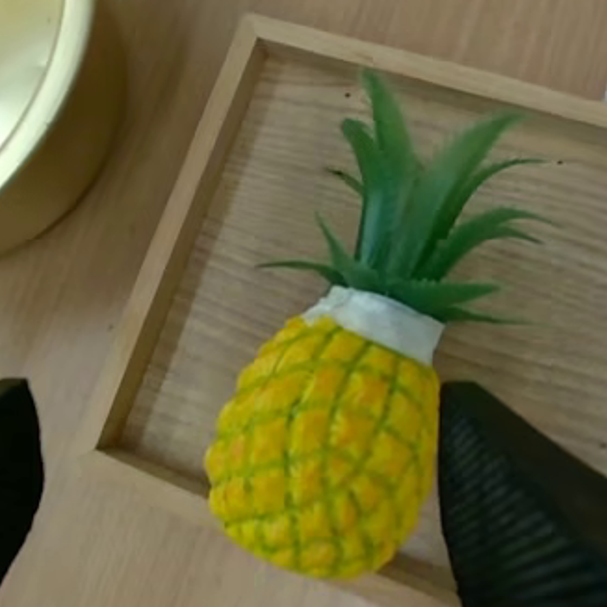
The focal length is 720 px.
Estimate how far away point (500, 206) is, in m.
0.233
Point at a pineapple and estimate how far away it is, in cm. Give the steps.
Location: (320, 459)
Opposite edges: (270, 562), (446, 144)
Apparent span = √((446 - 270)² + (562 - 144)²) = 454 px
Physical span ≈ 11.5 cm
Depth = focal length × physical span / apparent span = 720 × 11.5 / 454 = 18.2 cm
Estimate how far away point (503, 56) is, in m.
0.253
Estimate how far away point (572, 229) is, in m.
0.227
